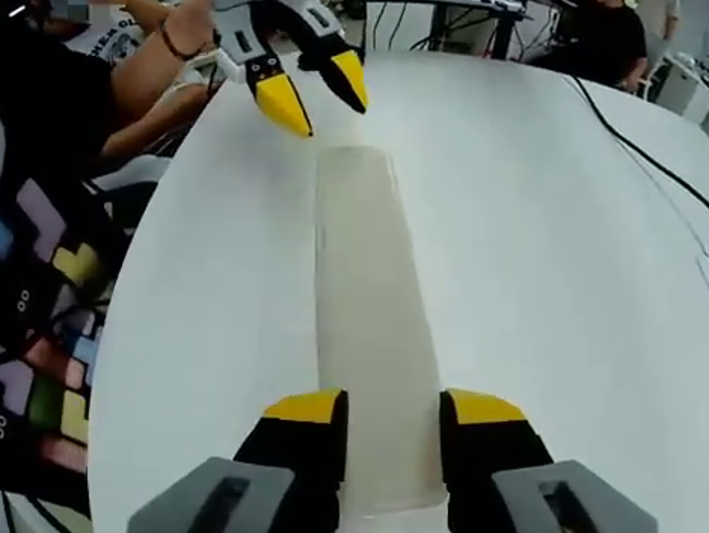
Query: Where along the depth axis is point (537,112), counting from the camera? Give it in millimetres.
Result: About 330 millimetres
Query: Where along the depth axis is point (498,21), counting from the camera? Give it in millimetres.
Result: About 476 millimetres
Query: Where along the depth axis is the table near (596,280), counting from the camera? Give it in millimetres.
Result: About 194 millimetres
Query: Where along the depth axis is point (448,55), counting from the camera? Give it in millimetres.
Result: About 433 millimetres
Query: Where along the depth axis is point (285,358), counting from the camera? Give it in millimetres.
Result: About 178 millimetres
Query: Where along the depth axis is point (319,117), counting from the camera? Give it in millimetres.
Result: About 316 millimetres
